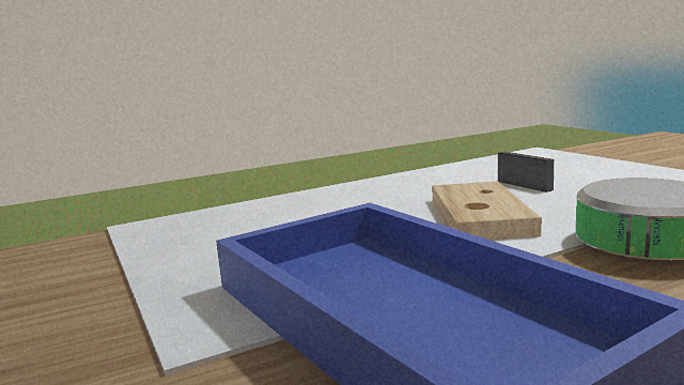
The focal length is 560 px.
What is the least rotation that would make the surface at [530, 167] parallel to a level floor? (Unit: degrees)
~90 degrees.
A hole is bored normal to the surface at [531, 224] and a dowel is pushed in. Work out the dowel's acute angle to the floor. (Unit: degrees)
~2 degrees.
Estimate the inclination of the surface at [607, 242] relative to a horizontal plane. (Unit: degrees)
~90 degrees.
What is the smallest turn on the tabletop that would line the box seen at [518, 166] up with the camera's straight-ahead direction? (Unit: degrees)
~29 degrees.
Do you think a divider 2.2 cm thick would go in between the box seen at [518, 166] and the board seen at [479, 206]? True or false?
True.
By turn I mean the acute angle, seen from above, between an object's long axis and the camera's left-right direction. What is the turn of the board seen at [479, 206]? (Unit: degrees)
~90 degrees.
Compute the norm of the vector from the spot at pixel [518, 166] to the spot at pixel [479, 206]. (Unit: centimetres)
~11.4 cm.
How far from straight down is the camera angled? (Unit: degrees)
~76 degrees.
